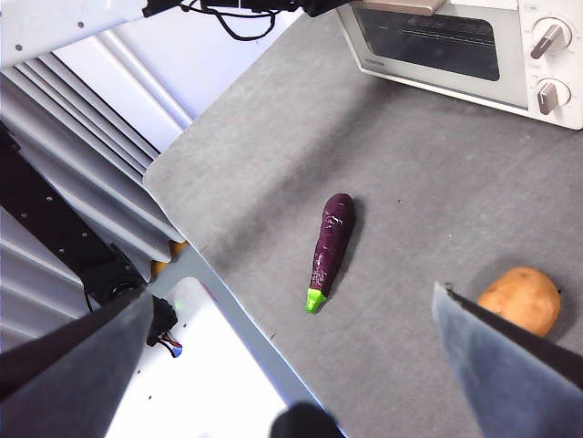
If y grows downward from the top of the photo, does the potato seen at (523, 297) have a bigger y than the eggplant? yes
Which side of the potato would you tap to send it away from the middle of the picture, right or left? left
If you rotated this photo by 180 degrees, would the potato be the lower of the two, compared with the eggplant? no
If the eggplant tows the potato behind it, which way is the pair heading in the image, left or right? left
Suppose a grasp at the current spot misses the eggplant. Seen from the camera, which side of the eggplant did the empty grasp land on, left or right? left
